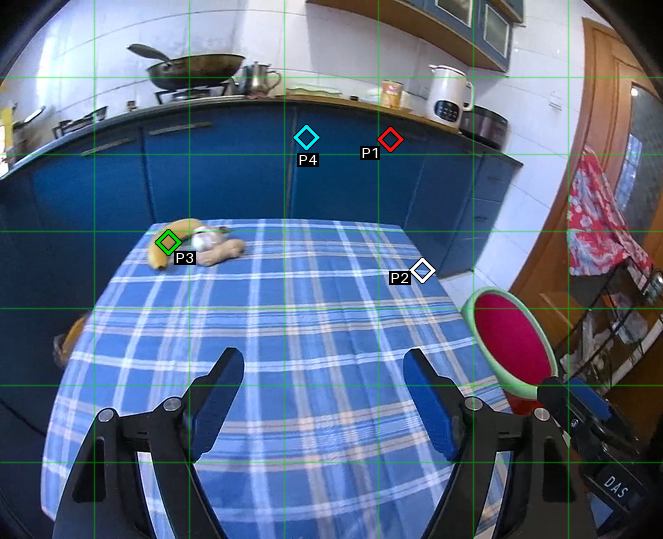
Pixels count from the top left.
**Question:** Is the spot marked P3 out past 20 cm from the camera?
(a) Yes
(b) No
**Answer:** a

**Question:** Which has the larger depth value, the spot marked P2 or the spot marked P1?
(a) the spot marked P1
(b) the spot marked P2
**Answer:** a

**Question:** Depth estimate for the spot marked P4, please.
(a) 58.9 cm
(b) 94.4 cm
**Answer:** a

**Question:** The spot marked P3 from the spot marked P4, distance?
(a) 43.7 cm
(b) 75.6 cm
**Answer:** a

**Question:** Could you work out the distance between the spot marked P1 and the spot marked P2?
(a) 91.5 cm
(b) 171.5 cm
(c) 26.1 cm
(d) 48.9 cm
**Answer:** d

